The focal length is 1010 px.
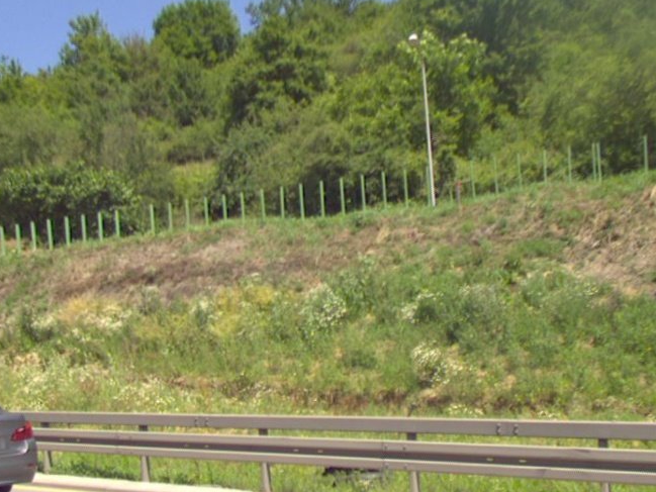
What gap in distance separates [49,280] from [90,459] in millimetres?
21084

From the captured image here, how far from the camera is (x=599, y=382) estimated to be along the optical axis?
1847 centimetres

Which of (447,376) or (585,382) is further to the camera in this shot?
(447,376)

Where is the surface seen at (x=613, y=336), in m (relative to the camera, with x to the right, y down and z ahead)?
(5.28, 1.70, 19.79)

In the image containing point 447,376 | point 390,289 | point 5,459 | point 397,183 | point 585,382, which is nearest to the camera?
point 5,459

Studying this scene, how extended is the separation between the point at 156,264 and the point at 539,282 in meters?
11.9

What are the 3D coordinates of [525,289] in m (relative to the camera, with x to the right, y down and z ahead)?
(3.94, 0.90, 21.27)

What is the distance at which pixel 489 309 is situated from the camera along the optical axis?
2078 cm

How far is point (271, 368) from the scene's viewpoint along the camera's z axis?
2198 centimetres

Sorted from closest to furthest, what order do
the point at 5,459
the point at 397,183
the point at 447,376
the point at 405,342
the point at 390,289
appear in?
1. the point at 5,459
2. the point at 447,376
3. the point at 405,342
4. the point at 390,289
5. the point at 397,183

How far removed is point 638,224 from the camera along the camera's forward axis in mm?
23500

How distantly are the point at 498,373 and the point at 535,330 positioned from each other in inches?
53.8

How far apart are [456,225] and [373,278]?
3.66 meters

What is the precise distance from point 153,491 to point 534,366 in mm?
9795

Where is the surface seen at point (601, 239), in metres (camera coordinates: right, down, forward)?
(5.91, -0.05, 23.38)

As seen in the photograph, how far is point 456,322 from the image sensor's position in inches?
821

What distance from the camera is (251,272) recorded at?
88.3 ft

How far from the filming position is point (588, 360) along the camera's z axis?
19.1m

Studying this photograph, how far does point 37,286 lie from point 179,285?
5.37 metres

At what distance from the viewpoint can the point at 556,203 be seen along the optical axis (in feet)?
84.3

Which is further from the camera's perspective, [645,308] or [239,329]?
[239,329]

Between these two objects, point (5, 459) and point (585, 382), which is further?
point (585, 382)

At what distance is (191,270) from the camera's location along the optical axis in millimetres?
27943
